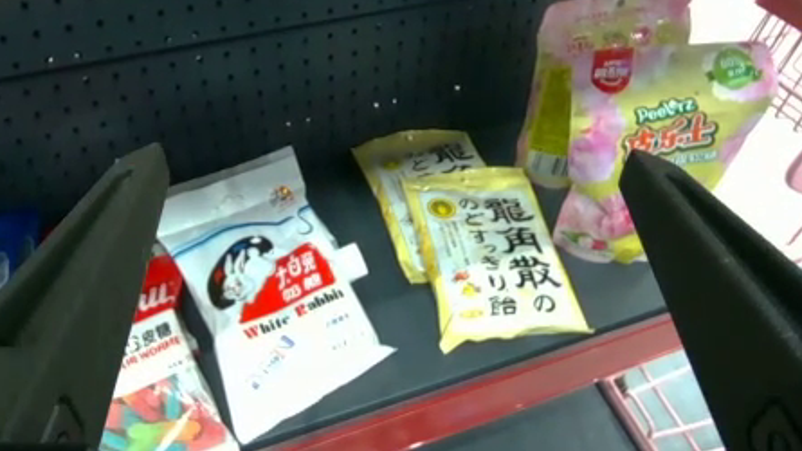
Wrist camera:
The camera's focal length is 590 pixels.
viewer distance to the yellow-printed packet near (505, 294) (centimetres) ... 51.7
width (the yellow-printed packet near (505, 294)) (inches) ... 4.8
